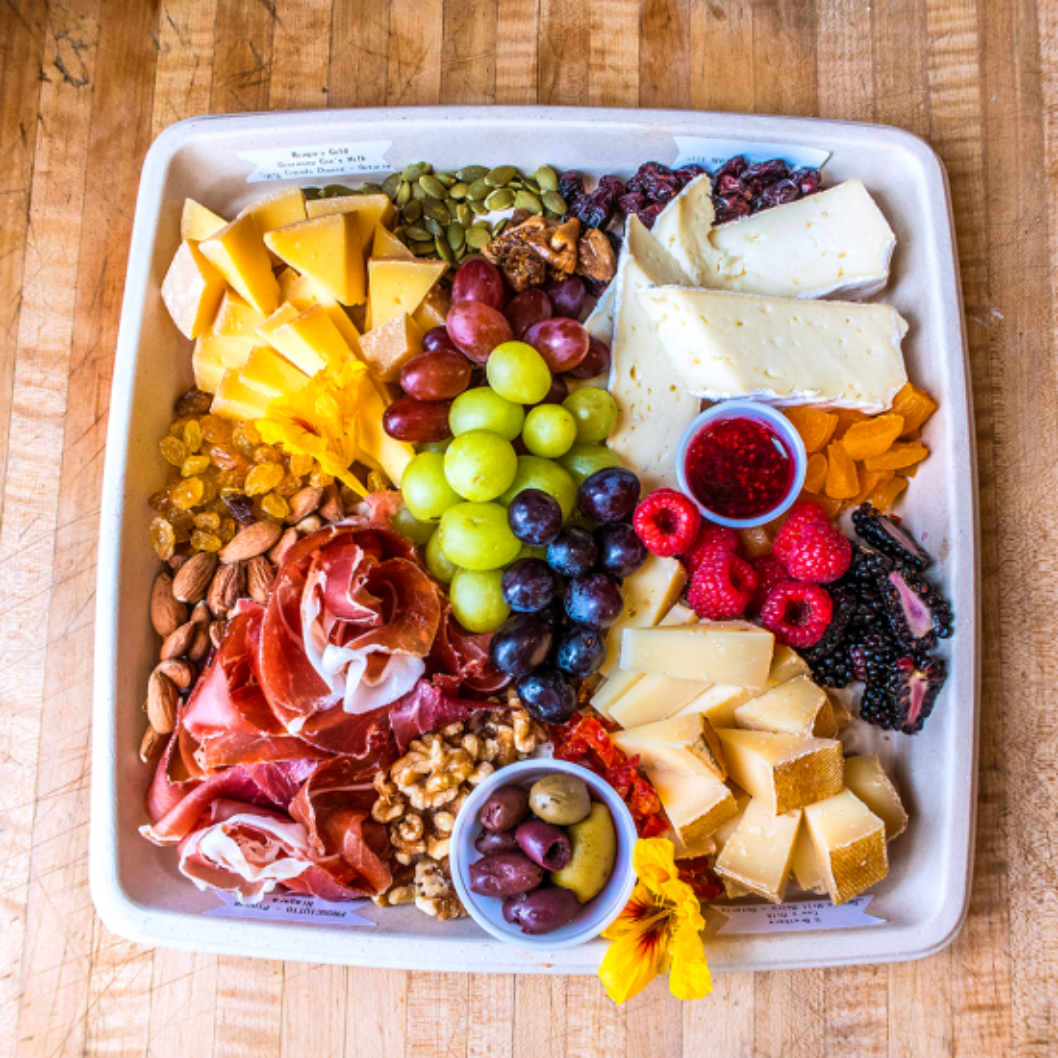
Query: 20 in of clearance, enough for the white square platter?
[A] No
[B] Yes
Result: B
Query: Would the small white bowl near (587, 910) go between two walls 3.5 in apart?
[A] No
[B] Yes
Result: B
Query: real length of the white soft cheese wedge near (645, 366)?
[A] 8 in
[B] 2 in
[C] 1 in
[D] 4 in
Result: D
